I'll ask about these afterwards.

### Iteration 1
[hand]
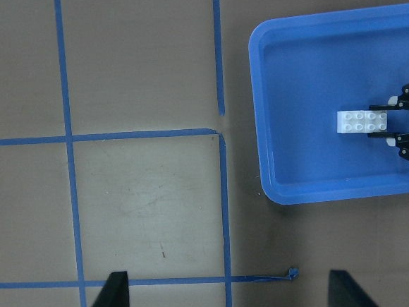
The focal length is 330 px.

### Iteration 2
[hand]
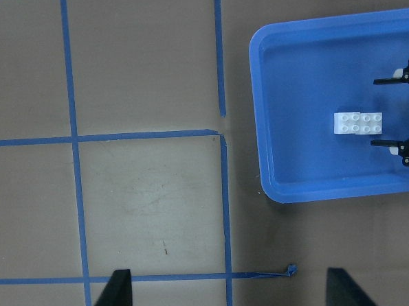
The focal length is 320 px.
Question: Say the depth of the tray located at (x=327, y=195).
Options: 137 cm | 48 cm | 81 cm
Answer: 48 cm

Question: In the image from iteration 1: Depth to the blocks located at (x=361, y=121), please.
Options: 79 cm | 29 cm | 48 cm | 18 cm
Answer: 48 cm

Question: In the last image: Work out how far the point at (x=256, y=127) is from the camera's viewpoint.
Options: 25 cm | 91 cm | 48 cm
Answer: 48 cm

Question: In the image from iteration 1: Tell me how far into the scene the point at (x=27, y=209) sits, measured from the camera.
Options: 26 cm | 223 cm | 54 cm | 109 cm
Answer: 54 cm

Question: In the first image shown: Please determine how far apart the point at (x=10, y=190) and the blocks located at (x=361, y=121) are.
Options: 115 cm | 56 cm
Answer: 56 cm

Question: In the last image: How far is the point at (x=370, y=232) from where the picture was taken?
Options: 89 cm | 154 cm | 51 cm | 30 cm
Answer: 51 cm

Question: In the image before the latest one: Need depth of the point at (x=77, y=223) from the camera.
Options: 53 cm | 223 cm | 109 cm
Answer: 53 cm

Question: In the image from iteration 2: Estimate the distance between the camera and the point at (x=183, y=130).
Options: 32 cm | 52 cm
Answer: 52 cm

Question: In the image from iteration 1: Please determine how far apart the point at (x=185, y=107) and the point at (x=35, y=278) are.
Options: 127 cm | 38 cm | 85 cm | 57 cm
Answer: 38 cm

